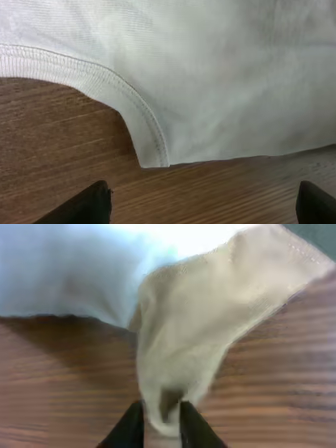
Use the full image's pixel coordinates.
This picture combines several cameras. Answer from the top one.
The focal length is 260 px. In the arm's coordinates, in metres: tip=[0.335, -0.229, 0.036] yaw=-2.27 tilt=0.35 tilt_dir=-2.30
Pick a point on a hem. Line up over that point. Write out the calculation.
Hem: at (141, 116)
Spot straight below the gripper: (174, 127)
Gap right in the image ≈ -0.016 m
Gap up in the image ≈ 0.009 m
Image right, in the arm's axes = (cos(yaw), sin(yaw)) = (cos(-2.27), sin(-2.27)) = (-0.644, -0.765)
Image up, in the arm's axes = (-sin(yaw), cos(yaw)) = (0.765, -0.644)
Move = gap right × image right + gap up × image up = -0.016 × (-0.644, -0.765) + 0.009 × (0.765, -0.644) = (0.017, 0.006) m
New position = tip + move = (0.335, -0.229) + (0.017, 0.006) = (0.352, -0.223) m
Length of the move = √(0.017² + 0.006²) = 0.018 m
Lined up already (within 0.02 m)? 0.018 < 0.02, so yes
